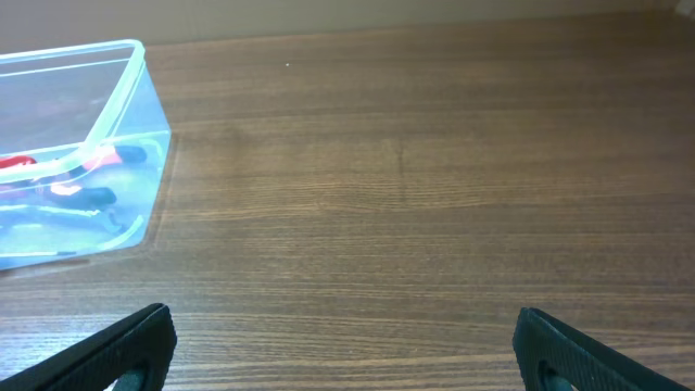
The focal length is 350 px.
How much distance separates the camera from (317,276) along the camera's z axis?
256mm

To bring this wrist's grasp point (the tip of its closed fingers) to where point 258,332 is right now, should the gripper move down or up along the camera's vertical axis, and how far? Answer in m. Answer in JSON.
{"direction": "down", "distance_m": 0.056}

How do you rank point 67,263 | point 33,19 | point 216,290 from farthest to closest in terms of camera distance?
point 33,19 → point 67,263 → point 216,290

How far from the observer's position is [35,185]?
23.3 centimetres

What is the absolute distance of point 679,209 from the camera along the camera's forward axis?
281 mm

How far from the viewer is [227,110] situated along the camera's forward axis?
0.417 m

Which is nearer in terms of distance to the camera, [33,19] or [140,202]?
[140,202]

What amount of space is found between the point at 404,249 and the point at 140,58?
0.930ft

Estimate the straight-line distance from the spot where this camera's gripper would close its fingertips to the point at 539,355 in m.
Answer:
0.048

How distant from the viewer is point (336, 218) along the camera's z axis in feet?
0.962

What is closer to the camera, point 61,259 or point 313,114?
point 61,259

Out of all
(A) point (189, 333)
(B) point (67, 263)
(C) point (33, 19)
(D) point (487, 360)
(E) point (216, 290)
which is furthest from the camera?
(C) point (33, 19)

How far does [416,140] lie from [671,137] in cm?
24.8

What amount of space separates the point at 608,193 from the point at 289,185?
27.6 centimetres

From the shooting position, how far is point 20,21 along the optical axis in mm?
542

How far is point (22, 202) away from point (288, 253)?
201mm

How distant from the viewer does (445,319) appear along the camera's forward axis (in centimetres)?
22.9

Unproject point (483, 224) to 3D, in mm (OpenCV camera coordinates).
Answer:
(112, 24, 281)

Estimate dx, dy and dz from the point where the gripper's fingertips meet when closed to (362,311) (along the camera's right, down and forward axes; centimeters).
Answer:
(1.2, 4.4, 14.2)

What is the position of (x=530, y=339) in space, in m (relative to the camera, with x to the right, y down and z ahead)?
(0.046, 0.036, 0.087)

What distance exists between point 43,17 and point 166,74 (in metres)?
0.243

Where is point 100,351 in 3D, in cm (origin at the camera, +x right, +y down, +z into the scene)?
(-4.7, 3.0, 6.7)

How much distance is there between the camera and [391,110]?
1.309 ft

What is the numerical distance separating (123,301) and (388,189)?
222 millimetres

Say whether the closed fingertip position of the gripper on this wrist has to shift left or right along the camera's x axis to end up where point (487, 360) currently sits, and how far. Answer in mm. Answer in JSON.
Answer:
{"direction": "right", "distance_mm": 86}

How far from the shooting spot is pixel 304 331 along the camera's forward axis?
0.228 m

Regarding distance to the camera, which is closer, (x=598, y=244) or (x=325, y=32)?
(x=598, y=244)
